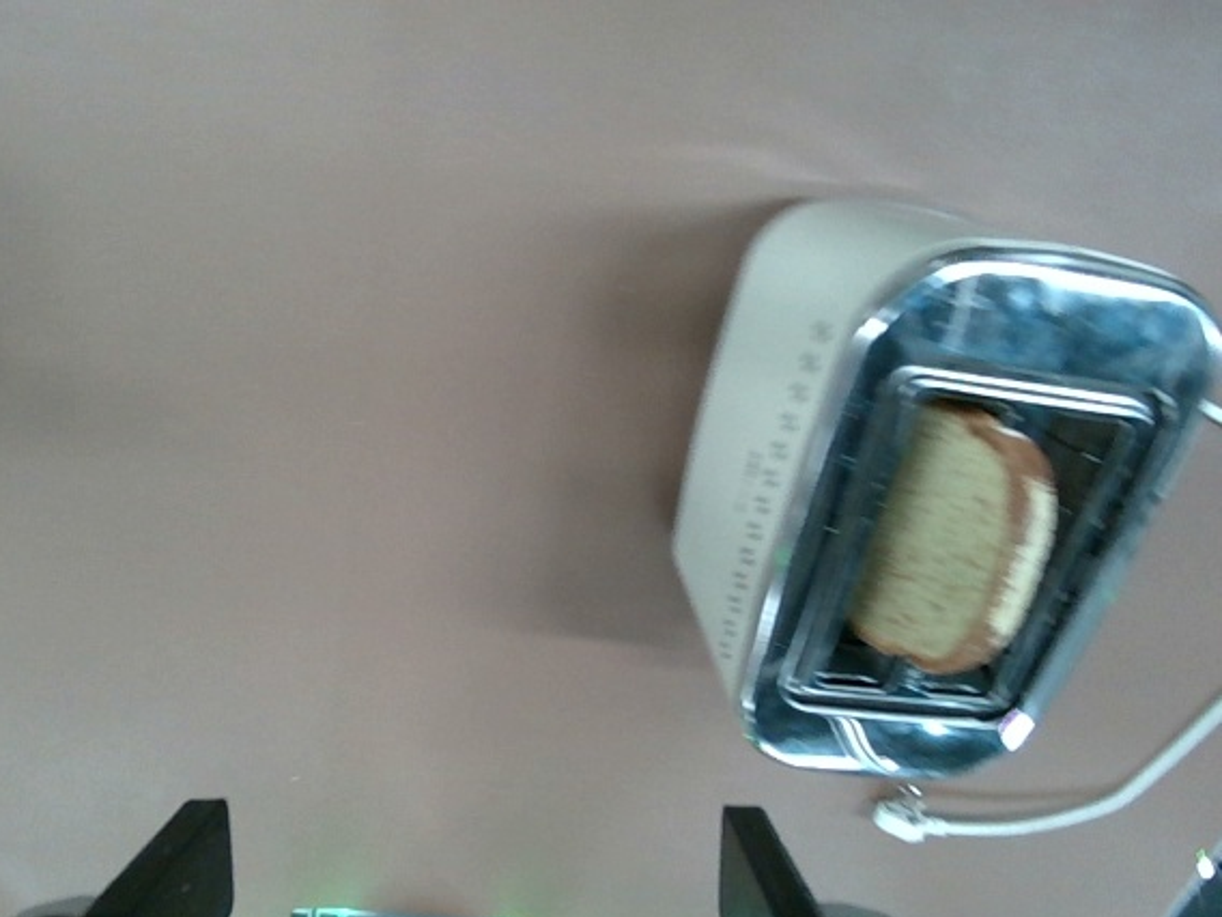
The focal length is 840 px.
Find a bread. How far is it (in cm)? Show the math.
Position in the image: (954, 539)
Edge pixels: (914, 663), (1006, 428)
Span in pixels = √((1006 − 914)² + (663 − 428)²) = 252 px
Actual span ≈ 10.0 cm
Distance from the camera = focal length × actual span / span in pixels = 840 × 10.0 / 252 = 33.3 cm
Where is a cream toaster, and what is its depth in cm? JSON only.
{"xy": [760, 476], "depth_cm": 38.2}
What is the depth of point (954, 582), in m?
0.322
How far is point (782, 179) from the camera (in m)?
0.447
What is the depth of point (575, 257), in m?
0.459
